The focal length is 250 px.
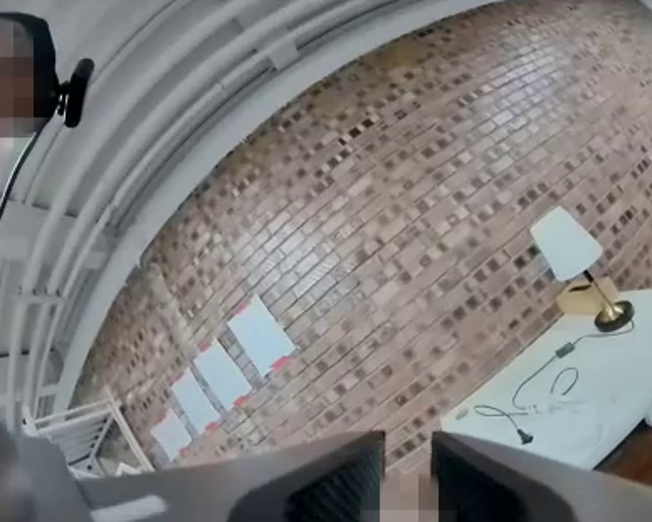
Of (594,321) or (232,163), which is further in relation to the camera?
(232,163)

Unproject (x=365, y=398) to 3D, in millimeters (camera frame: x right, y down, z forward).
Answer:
(134, 545, 904)

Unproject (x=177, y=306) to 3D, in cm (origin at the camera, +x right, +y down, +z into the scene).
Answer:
(-79.1, 21.0, 131.7)

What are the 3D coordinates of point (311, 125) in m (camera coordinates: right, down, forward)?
(-0.095, -0.670, 1.247)

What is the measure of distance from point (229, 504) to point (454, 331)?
0.961 m

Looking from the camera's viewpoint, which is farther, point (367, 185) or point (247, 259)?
point (247, 259)

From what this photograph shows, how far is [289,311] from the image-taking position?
1.083 metres

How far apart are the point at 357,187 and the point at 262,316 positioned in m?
0.686

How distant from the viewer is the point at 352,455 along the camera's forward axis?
7.5 centimetres

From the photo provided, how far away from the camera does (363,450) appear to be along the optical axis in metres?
0.081

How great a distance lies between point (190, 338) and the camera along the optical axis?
1.251m

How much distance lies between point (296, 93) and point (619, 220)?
173.1cm

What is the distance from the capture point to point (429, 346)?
860 millimetres

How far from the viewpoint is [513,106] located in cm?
93.3

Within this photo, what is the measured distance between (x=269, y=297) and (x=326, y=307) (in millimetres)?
267

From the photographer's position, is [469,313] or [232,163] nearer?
[469,313]

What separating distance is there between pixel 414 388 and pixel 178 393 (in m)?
1.219

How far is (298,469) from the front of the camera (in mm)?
66

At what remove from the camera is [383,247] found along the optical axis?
0.998 m

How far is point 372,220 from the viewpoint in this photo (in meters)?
1.038

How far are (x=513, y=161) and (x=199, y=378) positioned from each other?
1789mm
